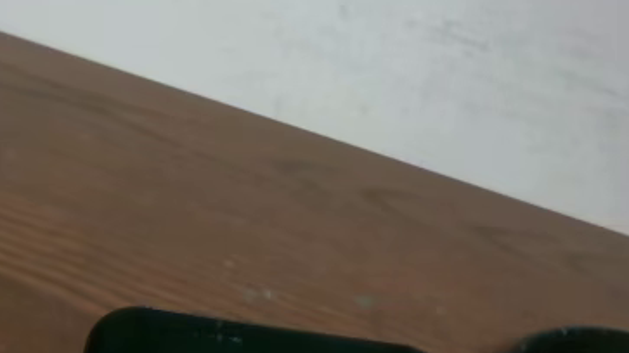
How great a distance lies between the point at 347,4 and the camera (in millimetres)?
560

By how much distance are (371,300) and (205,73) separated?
324 millimetres

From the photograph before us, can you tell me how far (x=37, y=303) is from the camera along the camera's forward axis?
0.298 m

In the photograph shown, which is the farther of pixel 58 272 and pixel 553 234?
pixel 553 234

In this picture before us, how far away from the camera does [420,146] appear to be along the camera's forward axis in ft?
2.020

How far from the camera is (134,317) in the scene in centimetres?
26.1

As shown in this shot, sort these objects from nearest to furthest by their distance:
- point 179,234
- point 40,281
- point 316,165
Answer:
point 40,281
point 179,234
point 316,165

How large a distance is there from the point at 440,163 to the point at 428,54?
0.120 meters

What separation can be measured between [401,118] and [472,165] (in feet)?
0.307

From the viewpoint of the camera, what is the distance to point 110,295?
322 millimetres

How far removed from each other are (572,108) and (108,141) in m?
0.450

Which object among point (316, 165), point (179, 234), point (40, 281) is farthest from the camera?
point (316, 165)

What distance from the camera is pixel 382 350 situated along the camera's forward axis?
291 mm

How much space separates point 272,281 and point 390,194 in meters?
0.204

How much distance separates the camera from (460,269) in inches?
18.56

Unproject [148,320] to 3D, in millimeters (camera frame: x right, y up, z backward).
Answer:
(-81, -70, -264)

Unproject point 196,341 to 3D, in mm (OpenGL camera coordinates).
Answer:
(-59, -83, -274)

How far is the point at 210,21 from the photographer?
57.7 cm

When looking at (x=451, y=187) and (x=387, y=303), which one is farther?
(x=451, y=187)

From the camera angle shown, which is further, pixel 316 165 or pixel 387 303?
pixel 316 165

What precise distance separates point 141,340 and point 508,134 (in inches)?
17.97

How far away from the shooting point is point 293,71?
1.942 feet

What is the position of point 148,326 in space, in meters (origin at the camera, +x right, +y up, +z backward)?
(-0.081, -0.073, -0.266)
